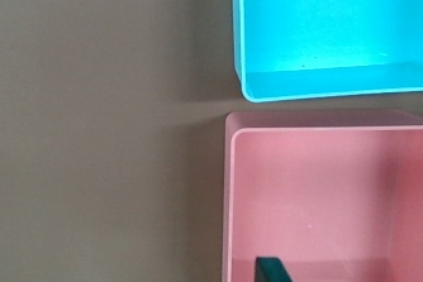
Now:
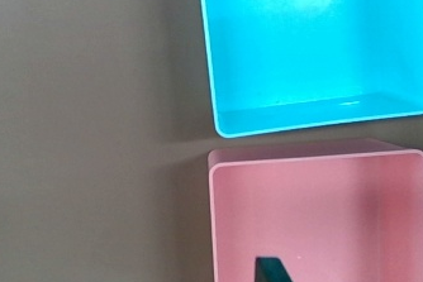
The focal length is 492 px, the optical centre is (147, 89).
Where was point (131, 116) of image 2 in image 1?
[147, 73]
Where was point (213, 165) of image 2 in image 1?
[234, 129]
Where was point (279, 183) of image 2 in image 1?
[298, 151]
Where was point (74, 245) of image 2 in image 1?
[79, 204]
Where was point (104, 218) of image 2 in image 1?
[113, 177]
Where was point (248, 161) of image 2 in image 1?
[274, 127]
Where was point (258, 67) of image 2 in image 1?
[288, 28]
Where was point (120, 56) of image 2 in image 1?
[140, 7]
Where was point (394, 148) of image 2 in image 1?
out of view
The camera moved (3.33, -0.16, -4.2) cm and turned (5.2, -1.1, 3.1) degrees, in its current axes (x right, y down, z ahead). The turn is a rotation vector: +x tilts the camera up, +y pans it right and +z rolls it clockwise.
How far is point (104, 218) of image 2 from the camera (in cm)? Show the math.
Match in image 1: (113, 177)
Lens distortion: small
Without the rotation = (113, 177) rotated by (-5.2, 1.1, -3.1) degrees = (128, 225)
Disparity in x = 128 − 104 = 24 px
Pixels from centre = 128 − 147 = -19 px
Depth = (focal length × move right − pixels from centre × move ahead) / disparity = (492 × 3.33 − (-19) × (-4.2)) / 24 = (1638.36 − 79.8) / 24 = 1558.56 / 24 = 64.9 cm
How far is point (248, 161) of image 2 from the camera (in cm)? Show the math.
Match in image 1: (274, 127)
Lens distortion: small
Without the rotation = (274, 127) rotated by (-5.2, 1.1, -3.1) degrees = (289, 165)
Disparity in x = 289 − 248 = 41 px
Pixels from centre = 289 − 147 = 142 px
Depth = (focal length × move right − pixels from centre × move ahead) / disparity = (492 × 3.33 − 142 × (-4.2)) / 41 = (1638.36 − (-596.4)) / 41 = 2234.76 / 41 = 54.5 cm
